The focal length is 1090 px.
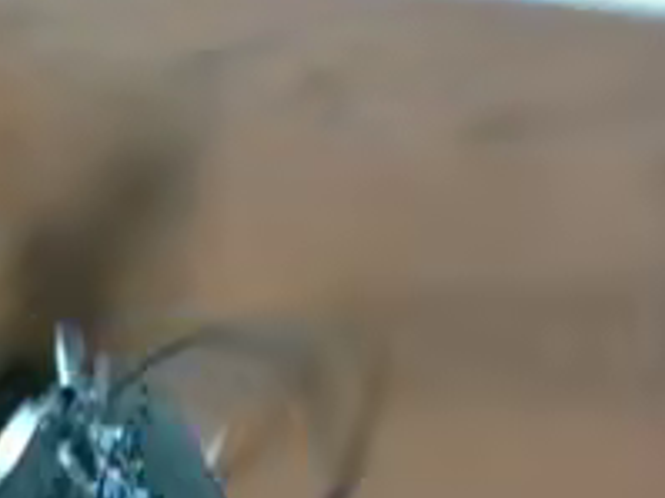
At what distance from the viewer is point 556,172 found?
1.839 feet

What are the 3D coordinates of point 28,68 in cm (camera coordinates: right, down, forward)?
(-21.7, -12.8, 75.2)

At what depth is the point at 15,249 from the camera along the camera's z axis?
661mm

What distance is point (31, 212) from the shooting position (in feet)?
2.211

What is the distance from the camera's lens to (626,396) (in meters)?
0.496

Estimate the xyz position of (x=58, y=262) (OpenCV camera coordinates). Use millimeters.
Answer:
(-164, 9, 643)

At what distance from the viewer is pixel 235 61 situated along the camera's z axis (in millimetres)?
676

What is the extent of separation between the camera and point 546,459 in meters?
0.493

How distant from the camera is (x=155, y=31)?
28.36 inches

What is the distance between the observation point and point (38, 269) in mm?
645

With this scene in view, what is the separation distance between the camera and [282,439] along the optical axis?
0.536 metres

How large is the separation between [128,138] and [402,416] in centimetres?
26.2

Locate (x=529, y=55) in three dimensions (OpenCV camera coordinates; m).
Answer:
(0.101, -0.104, 0.601)

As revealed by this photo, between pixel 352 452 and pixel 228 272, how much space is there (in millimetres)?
126

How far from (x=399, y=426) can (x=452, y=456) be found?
2.8 cm

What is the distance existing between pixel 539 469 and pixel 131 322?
0.741 ft
